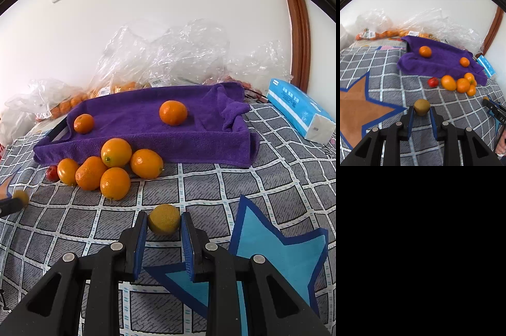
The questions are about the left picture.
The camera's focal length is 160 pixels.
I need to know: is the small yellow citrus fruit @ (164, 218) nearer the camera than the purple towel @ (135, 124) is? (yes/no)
Yes
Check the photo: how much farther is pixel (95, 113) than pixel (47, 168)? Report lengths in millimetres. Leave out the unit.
122
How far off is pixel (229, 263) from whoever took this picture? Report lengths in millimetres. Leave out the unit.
60
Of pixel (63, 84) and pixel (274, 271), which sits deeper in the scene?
pixel (63, 84)
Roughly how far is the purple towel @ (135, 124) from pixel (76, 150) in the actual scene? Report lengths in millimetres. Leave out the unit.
113
